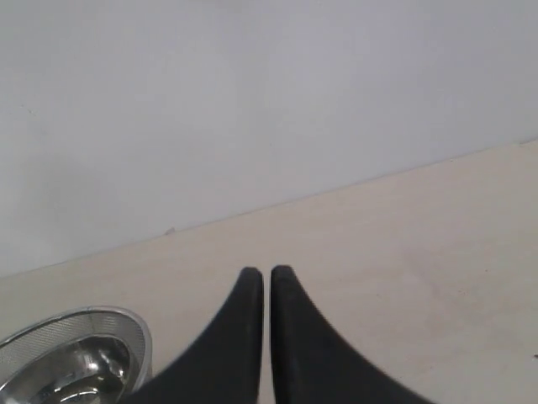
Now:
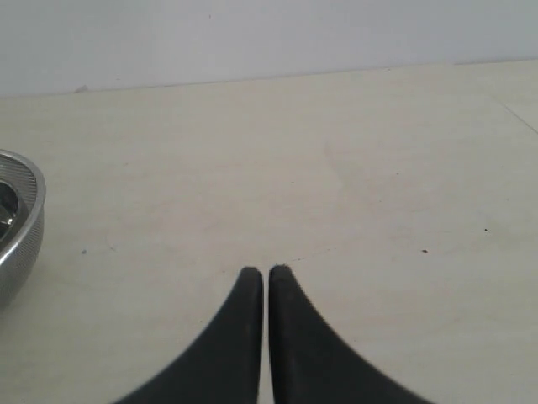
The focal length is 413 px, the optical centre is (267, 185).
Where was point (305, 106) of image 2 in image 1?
[374, 212]
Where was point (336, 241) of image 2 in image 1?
[435, 358]
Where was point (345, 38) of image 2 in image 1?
[400, 141]
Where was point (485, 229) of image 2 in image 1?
out of view
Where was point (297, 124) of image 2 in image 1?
[369, 233]
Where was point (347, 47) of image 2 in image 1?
[403, 149]
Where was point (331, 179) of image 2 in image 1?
[416, 287]
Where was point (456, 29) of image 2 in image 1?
[510, 111]
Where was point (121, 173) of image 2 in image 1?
[212, 308]
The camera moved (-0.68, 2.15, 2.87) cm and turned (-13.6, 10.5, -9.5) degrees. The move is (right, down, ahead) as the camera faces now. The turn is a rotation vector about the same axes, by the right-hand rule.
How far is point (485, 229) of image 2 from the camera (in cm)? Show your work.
Same point in image 1: out of view, so can't triangulate
Depth by eye ≈ 36.4 cm
